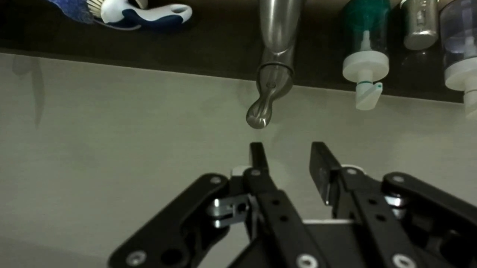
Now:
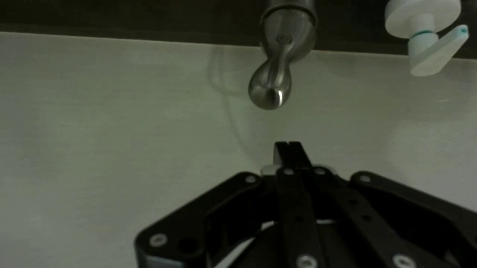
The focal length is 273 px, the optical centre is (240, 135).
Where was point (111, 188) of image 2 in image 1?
[140, 183]
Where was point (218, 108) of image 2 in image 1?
[226, 124]
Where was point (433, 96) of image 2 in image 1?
[384, 123]
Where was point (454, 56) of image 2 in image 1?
[398, 95]
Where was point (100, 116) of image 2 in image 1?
[135, 127]
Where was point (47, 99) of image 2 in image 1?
[96, 113]
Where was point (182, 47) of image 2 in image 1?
[201, 78]
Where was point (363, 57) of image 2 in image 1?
[333, 92]
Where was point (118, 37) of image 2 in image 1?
[153, 69]
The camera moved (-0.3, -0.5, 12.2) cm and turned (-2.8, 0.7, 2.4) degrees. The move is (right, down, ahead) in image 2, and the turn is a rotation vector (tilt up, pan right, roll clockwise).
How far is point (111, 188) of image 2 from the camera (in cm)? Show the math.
Same point in image 1: (140, 183)
Lens distortion: small
Without the rotation = (140, 183) rotated by (2.8, -0.7, -2.4) degrees = (139, 174)
Shift in x = 139 - 111 = 28 px
Pixels from centre = 139 - 240 = -101 px
Depth = (focal length * move right - pixels from centre * move ahead) / shift = (273 * (-0.3) - (-101) * 12.2) / 28 = (-81.9 - (-1232.2)) / 28 = 1150.3 / 28 = 41.1 cm
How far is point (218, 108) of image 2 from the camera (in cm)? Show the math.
Same point in image 1: (226, 124)
Lens distortion: small
Without the rotation = (226, 124) rotated by (2.8, -0.7, -2.4) degrees = (222, 111)
Shift in x = 222 - 218 = 4 px, too small to triangulate
Depth ~ 37.6 cm
